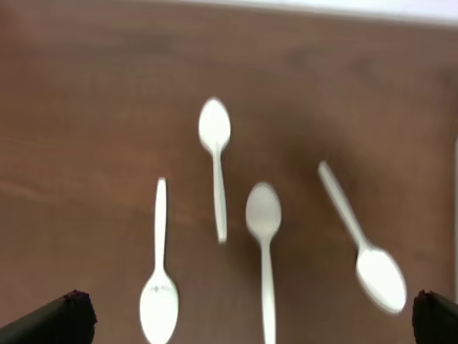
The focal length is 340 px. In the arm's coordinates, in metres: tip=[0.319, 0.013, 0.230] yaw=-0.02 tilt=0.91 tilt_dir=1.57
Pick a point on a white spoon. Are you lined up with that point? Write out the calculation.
White spoon: at (159, 300)
Going straight down, the gripper lands at: (254, 341)
Gap right in the picture ≈ -0.093 m
Gap up in the picture ≈ 0.036 m
Picture right, in the arm's axes = (cos(yaw), sin(yaw)) = (cos(-0.02), sin(-0.02)) = (1.000, -0.020)
Picture up, in the arm's axes = (-sin(yaw), cos(yaw)) = (0.020, 1.000)
Move = gap right · picture right + gap up · picture up = -0.093 · (1.000, -0.020) + 0.036 · (0.020, 1.000) = (-0.092, 0.038) m
Target = tip + move = (0.319, 0.013) + (-0.092, 0.038) = (0.227, 0.051) m
Length of the move = √((-0.092)² + 0.038²) = 0.100 m
Lined up (within 0.02 m)? 0.100 ≥ 0.02, so no
